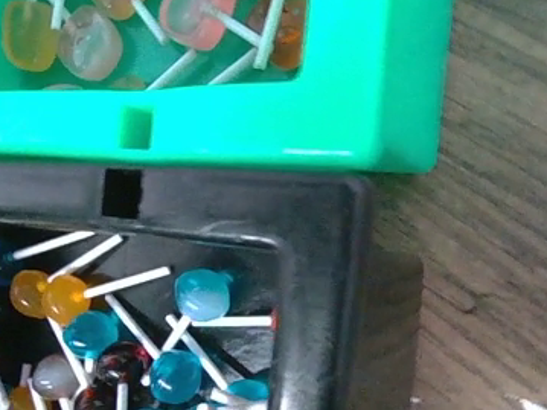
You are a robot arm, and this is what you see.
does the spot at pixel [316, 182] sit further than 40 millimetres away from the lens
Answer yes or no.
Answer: yes
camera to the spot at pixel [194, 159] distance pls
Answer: 81 millimetres
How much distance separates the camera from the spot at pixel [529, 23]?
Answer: 139 millimetres
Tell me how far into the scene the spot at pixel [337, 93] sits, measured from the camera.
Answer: 72 millimetres
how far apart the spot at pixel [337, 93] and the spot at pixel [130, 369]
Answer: 121 millimetres
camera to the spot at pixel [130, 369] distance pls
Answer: 166 millimetres
